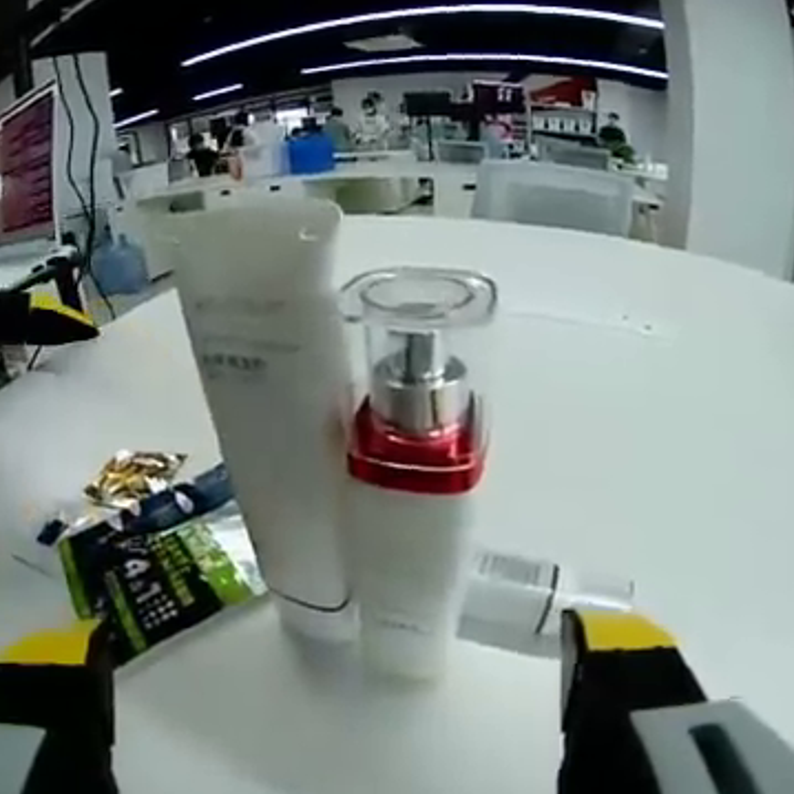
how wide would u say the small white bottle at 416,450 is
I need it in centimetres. Approximately 3.5 centimetres.
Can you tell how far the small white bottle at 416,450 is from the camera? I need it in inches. Close to 4.6 inches.
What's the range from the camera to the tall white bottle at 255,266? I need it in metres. The depth is 0.118 metres.
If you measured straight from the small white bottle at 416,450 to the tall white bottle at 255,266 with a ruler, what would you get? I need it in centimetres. Roughly 6.4 centimetres.
